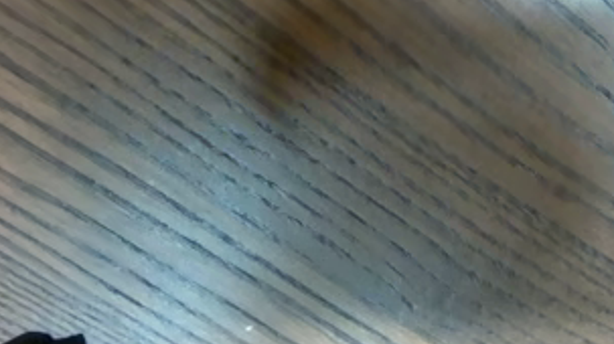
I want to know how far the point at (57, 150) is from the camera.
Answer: roughly 14.8 centimeters
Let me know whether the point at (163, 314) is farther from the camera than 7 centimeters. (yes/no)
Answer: yes
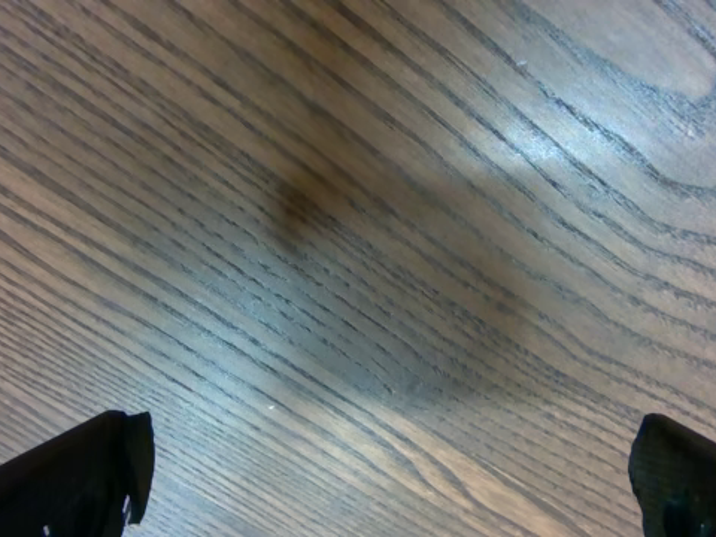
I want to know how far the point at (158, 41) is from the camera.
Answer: roughly 11.6 centimeters
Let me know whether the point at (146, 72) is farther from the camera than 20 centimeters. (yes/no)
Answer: no
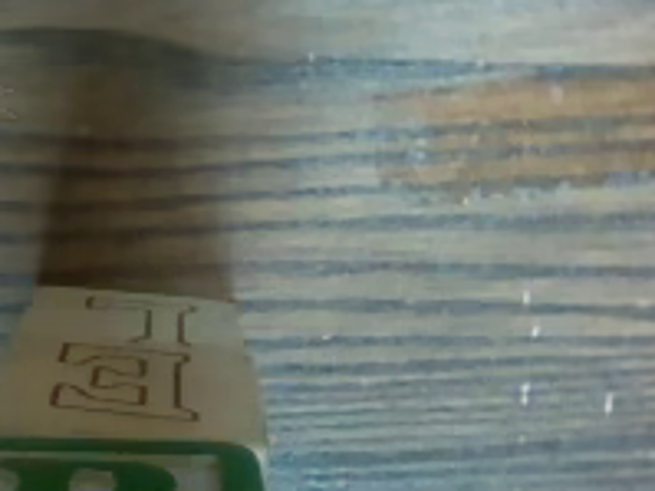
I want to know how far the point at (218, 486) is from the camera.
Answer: roughly 9.5 centimeters
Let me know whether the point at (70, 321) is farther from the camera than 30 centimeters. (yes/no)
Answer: no
